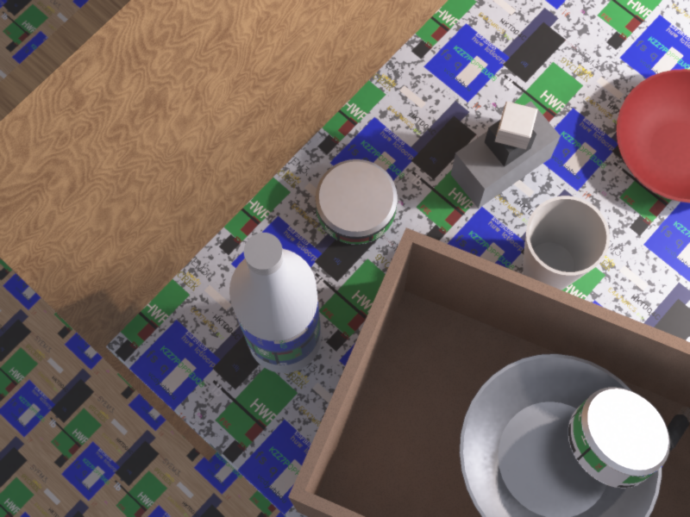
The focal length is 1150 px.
**Question:** How far back from the lens is the can at pixel (618,438) (centimeters)? A rough figure will do. Spell it out.
**Answer:** ninety-nine centimetres

**Question:** In this image, is the plate at pixel (536,445) over 200 centimetres away from the camera? Return a boolean.
**Answer:** false

**Question:** Compare the depth of the block at pixel (489,170) and the bottle at pixel (276,305); which is closer to the camera?
**Answer:** the bottle

